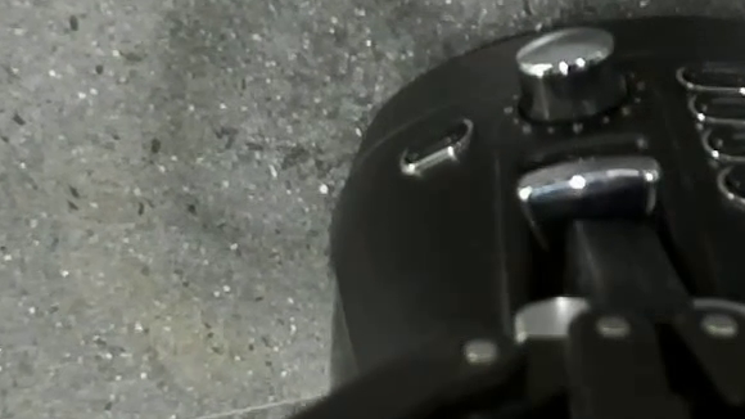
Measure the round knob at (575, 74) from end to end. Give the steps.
Real size ≈ 2.2 cm
Edges: (520, 79), (615, 71)
Apparent size = √((615 - 520)² + (79 - 71)²) = 95 px
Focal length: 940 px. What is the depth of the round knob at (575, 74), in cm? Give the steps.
Depth = focal length · real size / apparent size = 940 · 2.2 / 95 = 21.8 cm
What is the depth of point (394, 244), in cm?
22.3
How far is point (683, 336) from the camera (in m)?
0.127
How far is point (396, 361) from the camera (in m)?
0.120
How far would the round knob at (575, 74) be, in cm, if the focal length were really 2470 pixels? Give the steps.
Depth = focal length · real size / apparent size = 2470 · 2.2 / 95 = 57.2 cm
